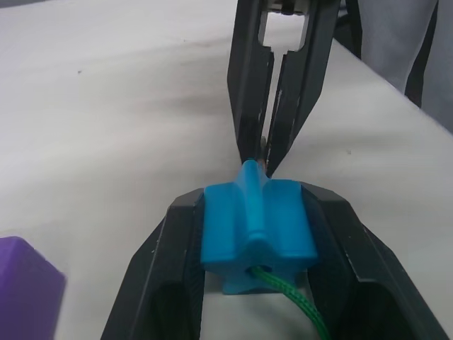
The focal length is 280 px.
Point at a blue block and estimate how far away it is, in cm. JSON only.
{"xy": [255, 216], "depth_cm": 6.8}
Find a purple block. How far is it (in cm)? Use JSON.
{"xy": [32, 285], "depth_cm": 8.2}
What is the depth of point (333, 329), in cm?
6.7
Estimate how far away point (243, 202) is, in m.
0.074
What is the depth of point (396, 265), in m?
0.061
